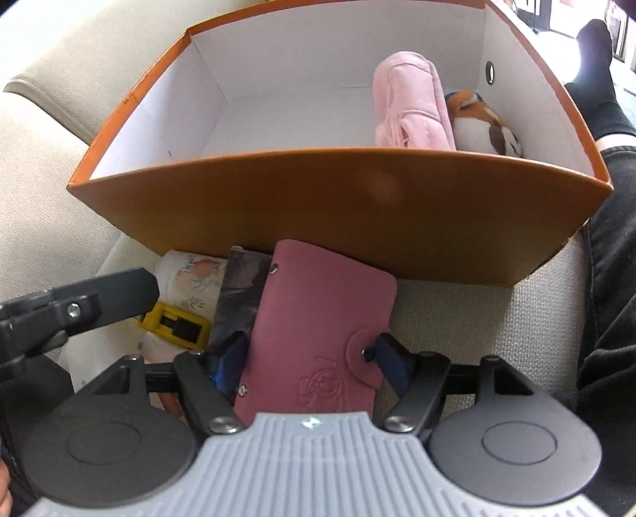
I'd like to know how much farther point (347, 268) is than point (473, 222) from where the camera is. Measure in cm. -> 3.4 cm
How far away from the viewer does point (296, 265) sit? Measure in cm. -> 14.1 cm
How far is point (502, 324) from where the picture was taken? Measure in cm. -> 16.3 cm
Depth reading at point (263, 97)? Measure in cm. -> 29.5 cm
